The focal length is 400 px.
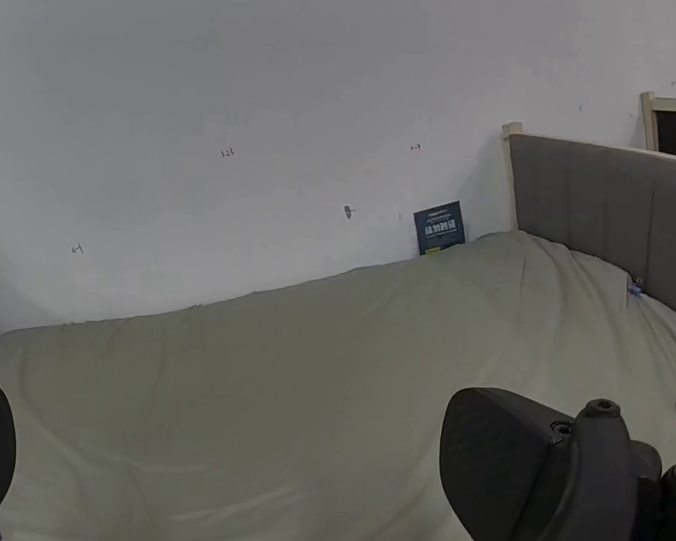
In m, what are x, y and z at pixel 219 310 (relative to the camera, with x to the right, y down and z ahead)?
(-0.362, 0.131, 1.209)

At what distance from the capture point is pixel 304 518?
1.727 ft

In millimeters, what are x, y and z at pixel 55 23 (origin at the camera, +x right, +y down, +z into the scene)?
(-931, -842, 934)

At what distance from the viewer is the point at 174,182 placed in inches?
47.66

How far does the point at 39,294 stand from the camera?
1.276 m

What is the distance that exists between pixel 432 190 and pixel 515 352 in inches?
28.98

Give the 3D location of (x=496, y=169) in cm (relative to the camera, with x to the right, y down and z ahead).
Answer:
(58.6, -33.4, 137.1)

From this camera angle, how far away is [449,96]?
4.122 ft

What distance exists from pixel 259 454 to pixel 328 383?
0.214m

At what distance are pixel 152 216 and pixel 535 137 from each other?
50.10 inches

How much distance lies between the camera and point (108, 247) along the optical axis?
1252mm

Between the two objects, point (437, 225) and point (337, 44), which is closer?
point (337, 44)

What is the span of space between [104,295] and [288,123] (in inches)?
36.39

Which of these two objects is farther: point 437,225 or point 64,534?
point 437,225

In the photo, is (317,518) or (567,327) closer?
(317,518)

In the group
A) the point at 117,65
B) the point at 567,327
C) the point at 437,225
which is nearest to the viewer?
the point at 567,327

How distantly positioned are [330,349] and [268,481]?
37.9cm

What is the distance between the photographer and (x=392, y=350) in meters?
0.880

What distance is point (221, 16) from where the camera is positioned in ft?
3.432

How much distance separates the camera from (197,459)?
2.114 ft

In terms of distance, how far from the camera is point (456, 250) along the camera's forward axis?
130.9 centimetres

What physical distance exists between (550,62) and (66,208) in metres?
1.885

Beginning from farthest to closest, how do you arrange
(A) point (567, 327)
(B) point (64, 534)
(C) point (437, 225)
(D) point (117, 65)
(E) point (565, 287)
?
1. (C) point (437, 225)
2. (D) point (117, 65)
3. (E) point (565, 287)
4. (A) point (567, 327)
5. (B) point (64, 534)
